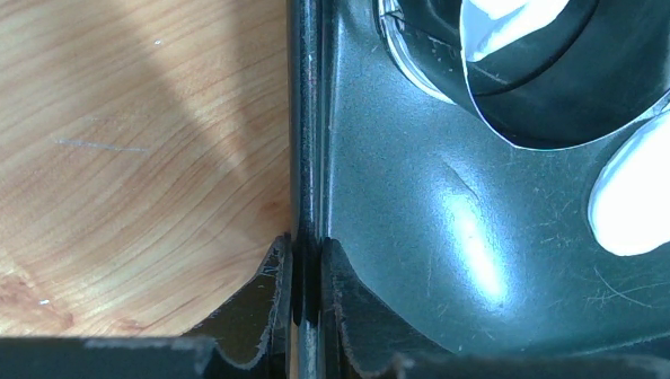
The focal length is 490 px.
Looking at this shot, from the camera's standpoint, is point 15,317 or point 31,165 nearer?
point 31,165

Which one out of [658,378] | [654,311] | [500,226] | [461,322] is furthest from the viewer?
[654,311]

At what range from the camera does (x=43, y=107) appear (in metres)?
0.11

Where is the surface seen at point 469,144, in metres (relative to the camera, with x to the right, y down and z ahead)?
(0.041, -0.014, 0.151)

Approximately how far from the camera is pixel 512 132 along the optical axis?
0.14 m

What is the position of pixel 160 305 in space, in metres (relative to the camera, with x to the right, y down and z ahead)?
(-0.055, 0.037, 0.151)

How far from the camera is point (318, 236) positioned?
0.14 metres

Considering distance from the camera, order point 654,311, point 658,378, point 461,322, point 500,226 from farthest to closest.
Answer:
point 654,311 → point 461,322 → point 500,226 → point 658,378

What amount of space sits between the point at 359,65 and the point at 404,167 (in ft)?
0.12

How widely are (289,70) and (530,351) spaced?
16.6cm

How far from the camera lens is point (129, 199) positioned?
0.427ft

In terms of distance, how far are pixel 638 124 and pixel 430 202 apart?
2.93 inches

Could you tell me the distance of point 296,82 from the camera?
0.410 ft

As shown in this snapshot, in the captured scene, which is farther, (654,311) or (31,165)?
(654,311)

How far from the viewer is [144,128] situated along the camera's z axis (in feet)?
0.40

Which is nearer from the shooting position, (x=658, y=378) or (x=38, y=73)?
(x=658, y=378)

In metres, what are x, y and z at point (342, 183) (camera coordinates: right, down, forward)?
(0.002, -0.002, 0.145)

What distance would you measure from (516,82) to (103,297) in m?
0.14

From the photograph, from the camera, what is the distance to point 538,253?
0.604ft

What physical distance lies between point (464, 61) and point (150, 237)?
0.10 meters

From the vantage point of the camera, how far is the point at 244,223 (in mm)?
145

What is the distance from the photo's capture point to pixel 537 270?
0.617ft

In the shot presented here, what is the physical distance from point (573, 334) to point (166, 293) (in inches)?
6.84
